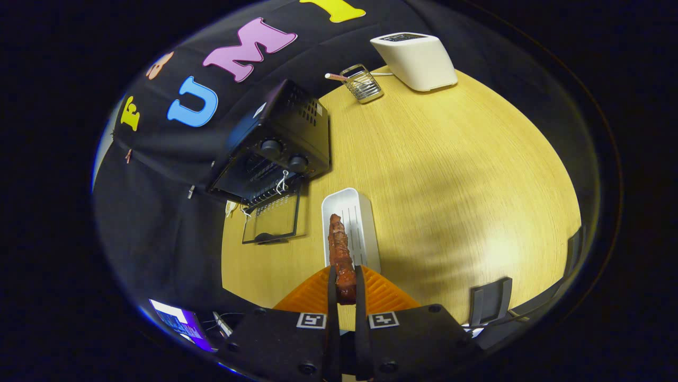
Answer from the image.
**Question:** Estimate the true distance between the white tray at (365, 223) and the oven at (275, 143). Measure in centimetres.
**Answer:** It comes to 20.5cm.

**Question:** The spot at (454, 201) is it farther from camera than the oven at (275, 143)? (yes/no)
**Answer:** no

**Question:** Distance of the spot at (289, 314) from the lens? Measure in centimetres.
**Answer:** It's roughly 6.1cm from the lens.

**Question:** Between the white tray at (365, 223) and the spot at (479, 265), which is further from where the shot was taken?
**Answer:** Looks like the white tray at (365, 223).

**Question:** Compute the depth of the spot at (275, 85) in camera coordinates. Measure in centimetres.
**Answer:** 54.6cm or so.

